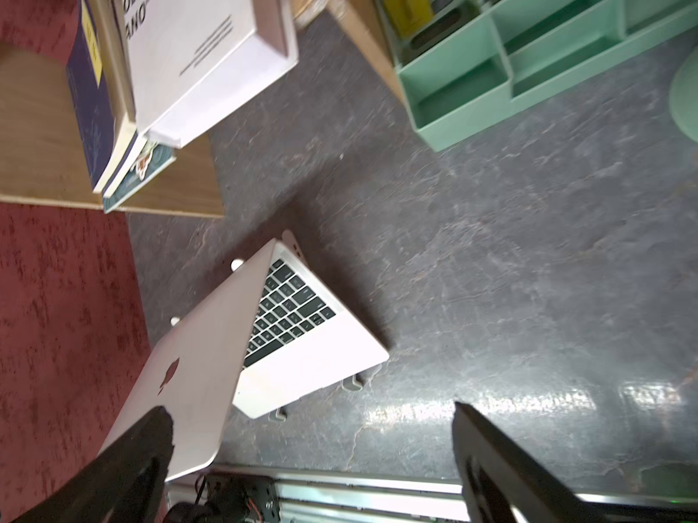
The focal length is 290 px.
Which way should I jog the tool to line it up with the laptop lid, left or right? left
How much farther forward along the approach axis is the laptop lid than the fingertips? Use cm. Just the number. 14
